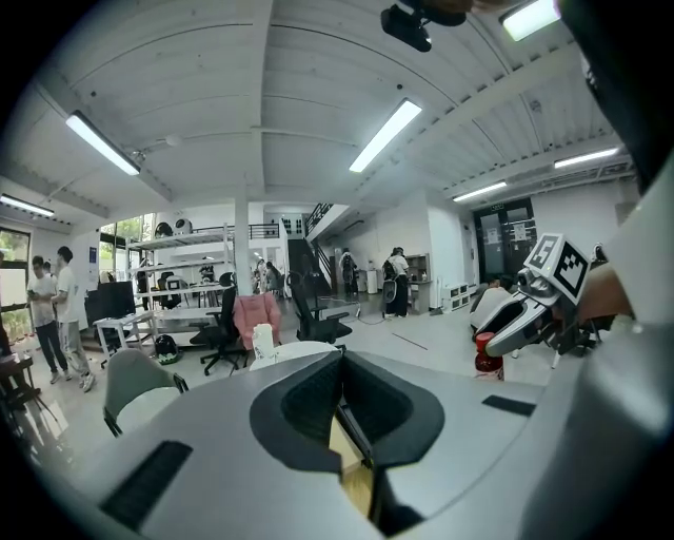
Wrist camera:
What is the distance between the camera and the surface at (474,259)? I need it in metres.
4.05 metres
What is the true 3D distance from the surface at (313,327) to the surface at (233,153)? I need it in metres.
2.56 metres
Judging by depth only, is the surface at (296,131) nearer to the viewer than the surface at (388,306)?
yes
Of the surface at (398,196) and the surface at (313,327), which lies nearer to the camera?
the surface at (313,327)
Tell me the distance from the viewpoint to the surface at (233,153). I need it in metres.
1.70 metres
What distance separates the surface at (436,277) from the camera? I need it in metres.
3.24 metres
